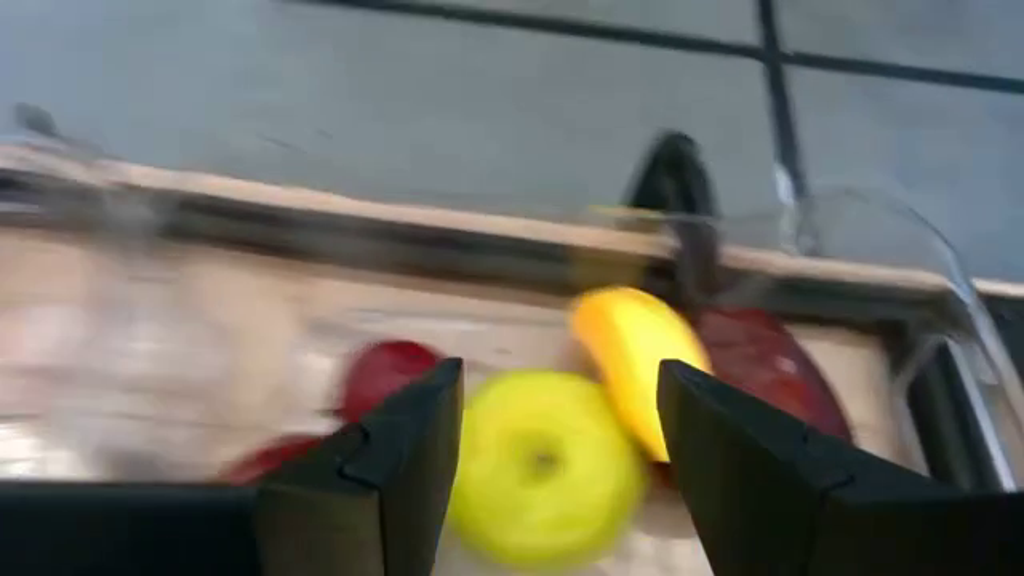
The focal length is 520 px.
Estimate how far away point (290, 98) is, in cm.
146.7
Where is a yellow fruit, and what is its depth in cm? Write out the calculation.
Location: (636, 360)
Edges: (604, 390), (698, 337)
Apparent span = √((698 − 604)² + (390 − 337)²) = 108 px
Real span ≈ 3.8 cm
Distance = focal length × real span ÷ apparent span = 520 × 3.8 ÷ 108 = 18.3 cm
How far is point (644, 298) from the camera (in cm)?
20.1
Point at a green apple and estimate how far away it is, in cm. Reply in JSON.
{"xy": [536, 464], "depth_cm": 16.2}
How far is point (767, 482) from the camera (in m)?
0.07
